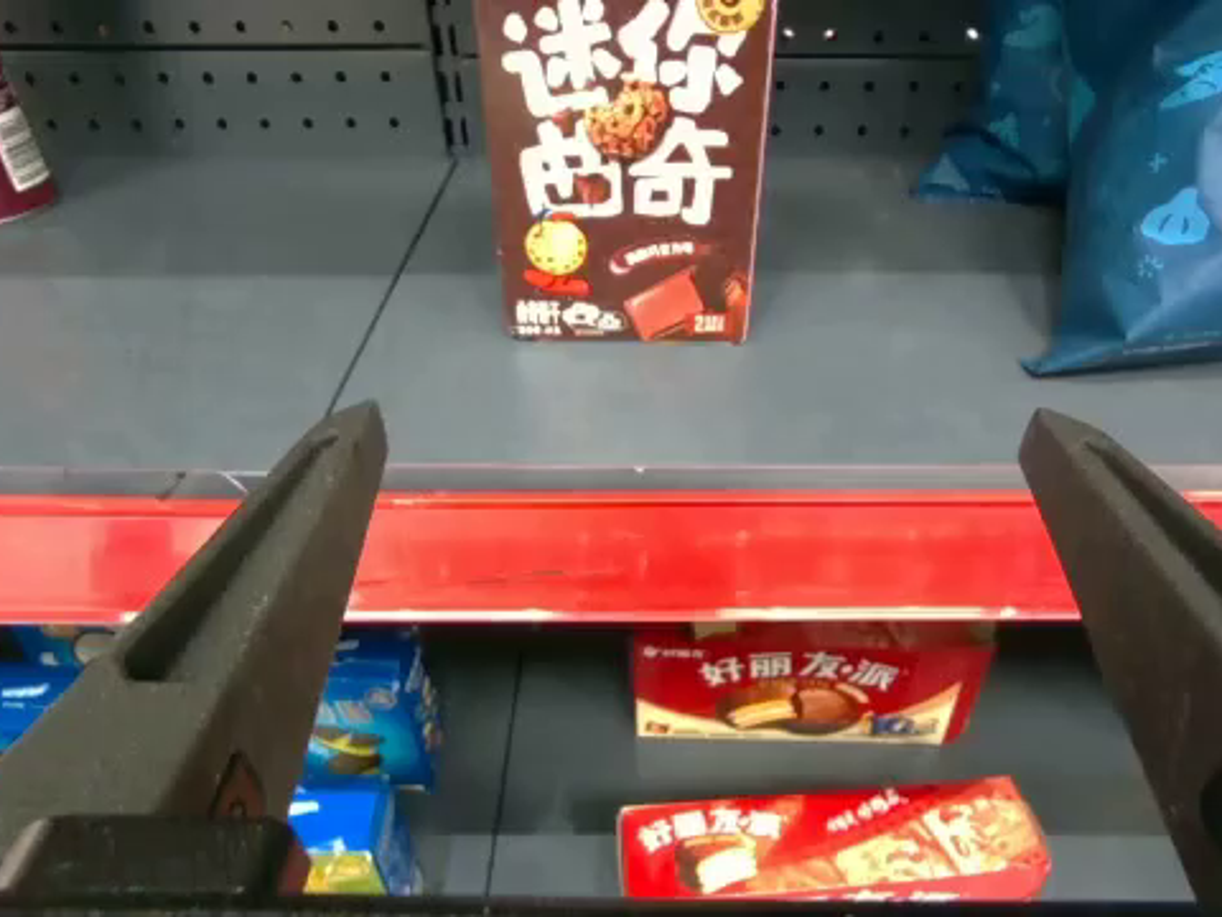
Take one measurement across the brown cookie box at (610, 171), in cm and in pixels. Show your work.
Actual size ~ 9.2 cm
Opposite edges: (492, 171), (762, 171)
Size in the image = 762 - 492 = 270 px
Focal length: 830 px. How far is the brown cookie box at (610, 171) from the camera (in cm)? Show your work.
Distance = focal length * actual size / size in the image = 830 * 9.2 / 270 = 28.3 cm
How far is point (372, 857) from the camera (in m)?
0.454
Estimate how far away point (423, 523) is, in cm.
25.8
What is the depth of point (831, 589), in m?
0.265
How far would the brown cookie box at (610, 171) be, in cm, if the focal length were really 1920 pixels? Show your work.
Distance = focal length * actual size / size in the image = 1920 * 9.2 / 270 = 65.4 cm
